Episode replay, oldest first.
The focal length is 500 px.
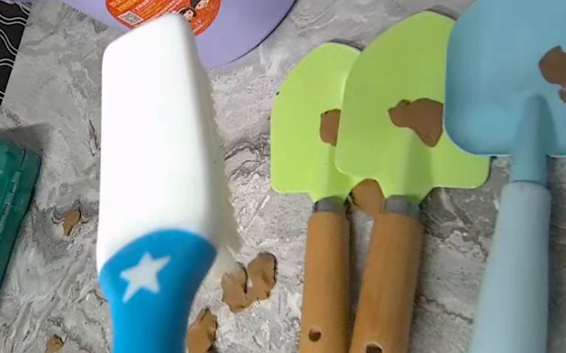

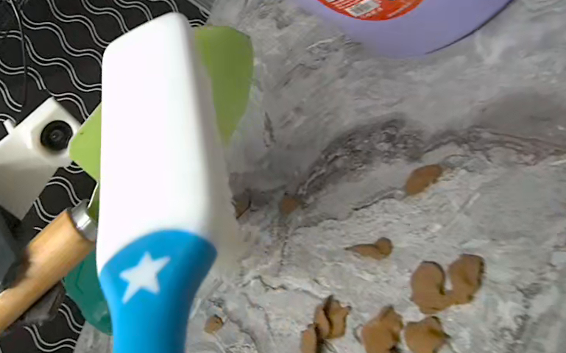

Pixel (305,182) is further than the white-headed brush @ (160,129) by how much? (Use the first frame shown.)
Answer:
It's 0.188 metres deeper.
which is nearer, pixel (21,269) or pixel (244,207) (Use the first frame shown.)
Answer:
The nearer one is pixel (244,207).
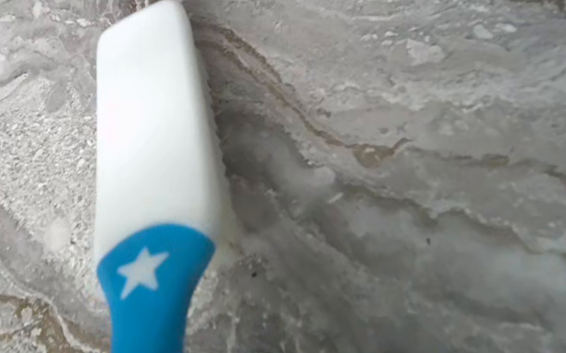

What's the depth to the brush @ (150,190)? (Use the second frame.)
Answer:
Depth: 0.125 metres.
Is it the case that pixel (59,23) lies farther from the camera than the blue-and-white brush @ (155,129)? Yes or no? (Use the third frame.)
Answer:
yes
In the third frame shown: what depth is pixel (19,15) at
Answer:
Roughly 0.212 metres.
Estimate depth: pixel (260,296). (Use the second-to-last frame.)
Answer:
It's roughly 0.439 metres from the lens.
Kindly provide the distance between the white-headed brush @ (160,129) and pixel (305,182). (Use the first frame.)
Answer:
The distance is about 0.194 metres.
